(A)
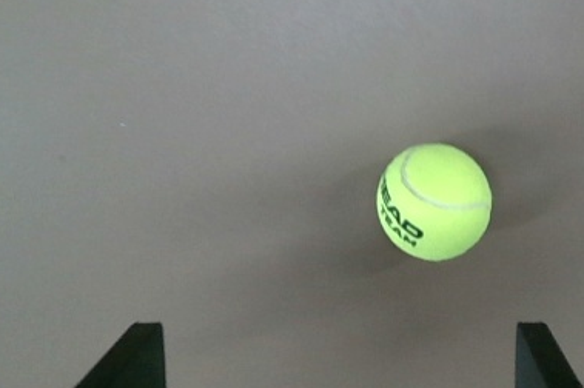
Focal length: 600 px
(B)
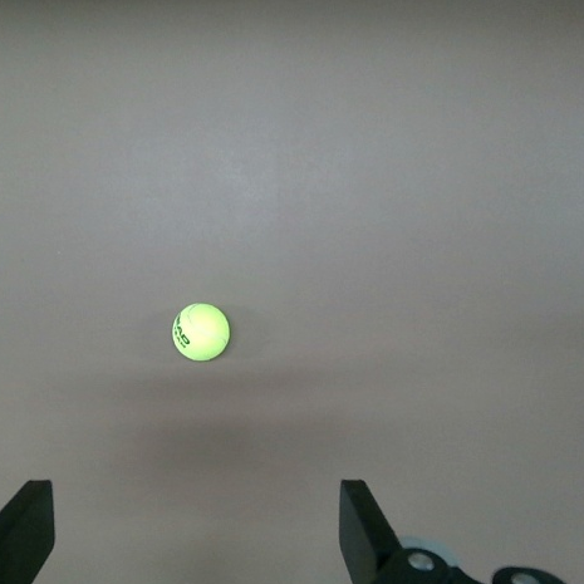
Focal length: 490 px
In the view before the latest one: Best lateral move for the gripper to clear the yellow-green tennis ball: left.
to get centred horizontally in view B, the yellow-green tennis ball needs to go right.
